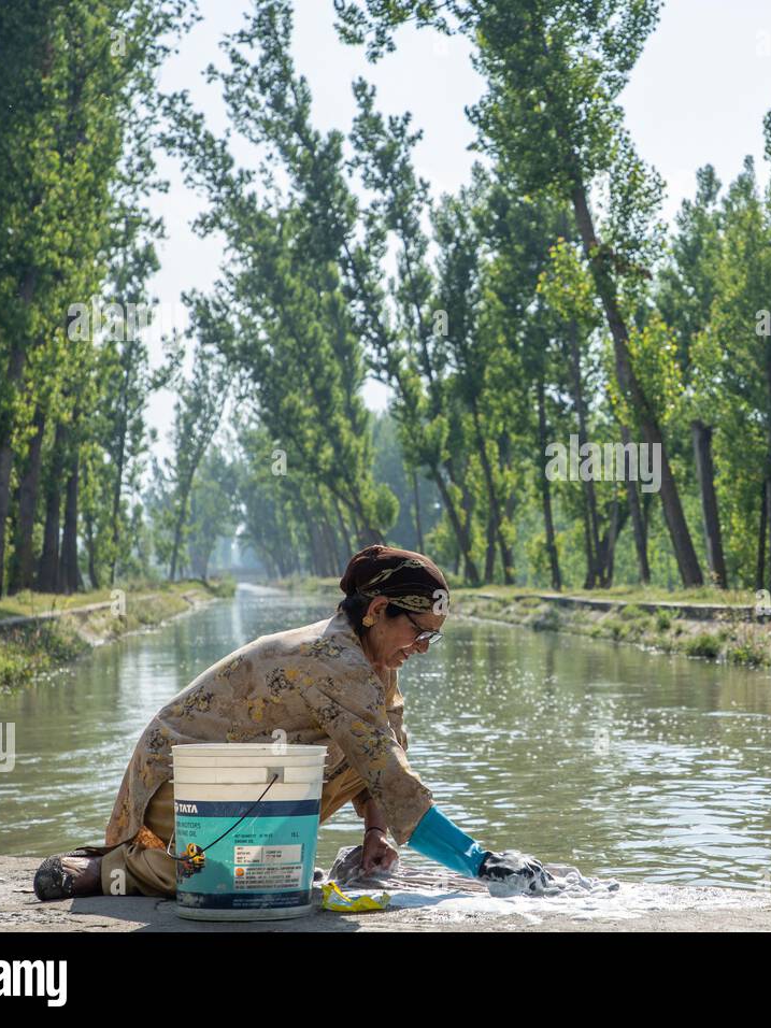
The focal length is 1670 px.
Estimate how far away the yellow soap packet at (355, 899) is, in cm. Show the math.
Edge pixels: (320, 890), (390, 904)
Actual size: about 26.5 cm
Apparent size = sqrt((390 - 320)^2 + (904 - 890)^2) = 71 px
Distance = focal length * actual size / apparent size = 1670 * 26.5 / 71 = 623.3 cm
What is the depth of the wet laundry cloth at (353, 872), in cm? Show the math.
Edge pixels: (316, 869), (397, 869)
Actual size: about 33.3 cm
Apparent size = 397 - 316 = 81 px
Distance = focal length * actual size / apparent size = 1670 * 33.3 / 81 = 686.6 cm
